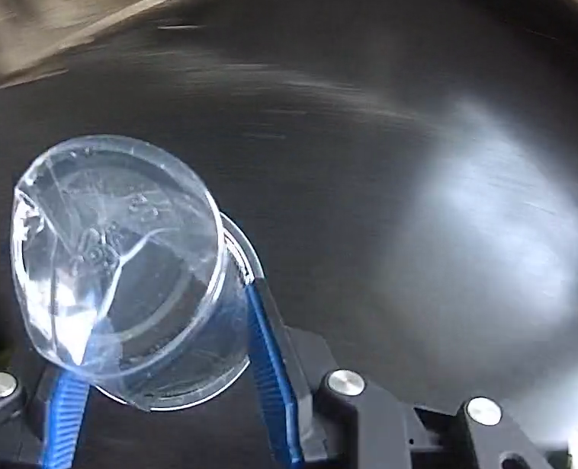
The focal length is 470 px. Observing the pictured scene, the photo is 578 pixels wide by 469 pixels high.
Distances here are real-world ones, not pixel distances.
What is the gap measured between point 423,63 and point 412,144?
3.32 inches

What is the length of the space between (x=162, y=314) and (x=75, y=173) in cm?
3.7

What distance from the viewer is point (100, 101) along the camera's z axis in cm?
32.0

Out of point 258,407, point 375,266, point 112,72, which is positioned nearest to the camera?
point 258,407

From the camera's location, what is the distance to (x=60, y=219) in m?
0.093

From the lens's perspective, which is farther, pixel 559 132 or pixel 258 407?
pixel 559 132

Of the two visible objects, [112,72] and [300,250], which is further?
[112,72]

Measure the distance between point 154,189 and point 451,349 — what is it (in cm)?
20.7

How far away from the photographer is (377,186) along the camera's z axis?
0.959ft

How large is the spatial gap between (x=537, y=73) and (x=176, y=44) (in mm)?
312

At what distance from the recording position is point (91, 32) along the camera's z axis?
1.144ft

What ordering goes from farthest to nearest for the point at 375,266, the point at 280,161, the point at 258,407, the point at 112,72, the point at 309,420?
the point at 112,72, the point at 280,161, the point at 375,266, the point at 258,407, the point at 309,420

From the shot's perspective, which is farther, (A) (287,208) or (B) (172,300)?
(A) (287,208)

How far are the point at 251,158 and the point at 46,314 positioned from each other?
0.225 meters

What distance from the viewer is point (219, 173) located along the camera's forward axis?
293 millimetres

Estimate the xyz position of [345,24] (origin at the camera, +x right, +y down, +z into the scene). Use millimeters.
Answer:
(54, -172, 364)

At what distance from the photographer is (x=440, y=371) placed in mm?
242

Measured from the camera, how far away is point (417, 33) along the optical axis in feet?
1.187

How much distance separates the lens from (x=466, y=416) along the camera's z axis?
78mm

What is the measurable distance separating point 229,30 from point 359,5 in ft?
0.394

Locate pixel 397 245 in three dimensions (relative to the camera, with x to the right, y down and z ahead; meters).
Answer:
(0.065, 0.007, 0.275)

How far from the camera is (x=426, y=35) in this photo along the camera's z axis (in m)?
0.361

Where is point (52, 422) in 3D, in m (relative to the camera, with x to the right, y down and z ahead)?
(-0.040, 0.035, 0.071)
